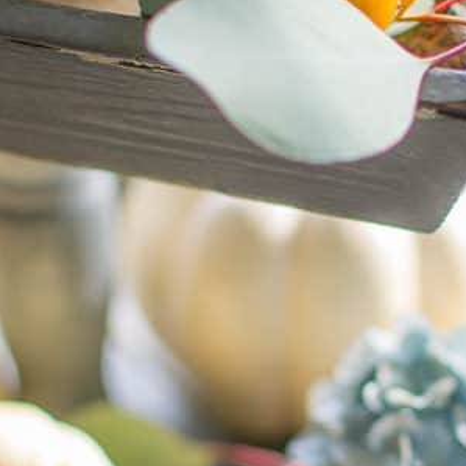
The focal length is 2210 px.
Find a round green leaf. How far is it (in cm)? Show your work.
Position in the image: (290, 64)
Endpoints: (165, 8), (412, 120)
Size in the image = √((412 - 165)² + (120 - 8)²) = 271 px
Actual size ≈ 5.2 cm
Depth = focal length · actual size / size in the image = 2210 · 5.2 / 271 = 42.4 cm
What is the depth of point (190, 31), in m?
0.417
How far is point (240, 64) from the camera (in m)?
0.418
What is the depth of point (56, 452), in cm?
70.6
